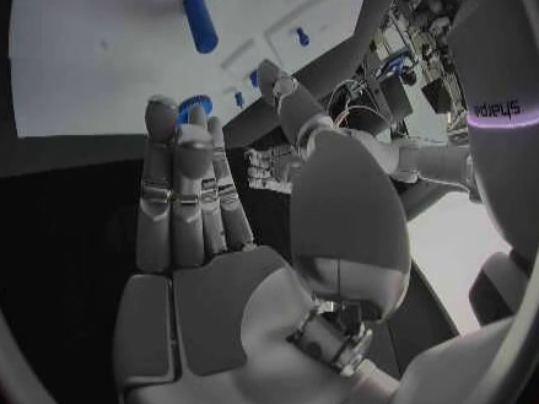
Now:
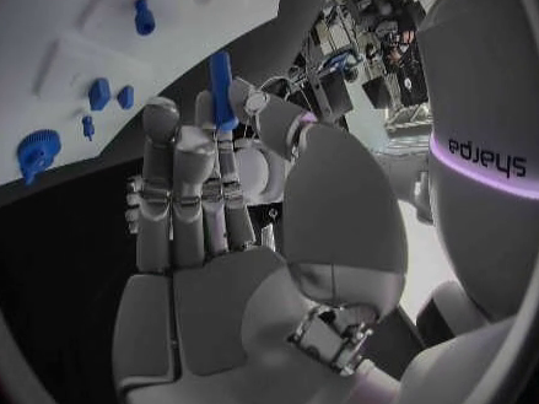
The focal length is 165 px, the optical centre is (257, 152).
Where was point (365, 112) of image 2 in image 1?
[425, 115]
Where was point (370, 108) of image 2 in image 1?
[430, 112]
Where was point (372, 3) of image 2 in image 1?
[422, 1]
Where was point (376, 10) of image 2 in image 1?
[427, 8]
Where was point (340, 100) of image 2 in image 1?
[400, 103]
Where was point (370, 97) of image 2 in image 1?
[430, 101]
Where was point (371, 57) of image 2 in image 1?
[428, 58]
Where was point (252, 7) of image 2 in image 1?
[340, 32]
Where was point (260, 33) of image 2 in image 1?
[341, 47]
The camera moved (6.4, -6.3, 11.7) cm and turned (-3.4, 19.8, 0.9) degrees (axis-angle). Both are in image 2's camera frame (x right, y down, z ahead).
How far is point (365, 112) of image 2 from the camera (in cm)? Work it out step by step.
Match in image 1: (425, 115)
Lens distortion: too large to triangulate
Depth by eye ~ 347.1 cm
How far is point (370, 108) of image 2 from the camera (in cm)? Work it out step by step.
Match in image 1: (430, 112)
Lens distortion: too large to triangulate
Depth by eye ~ 347.9 cm
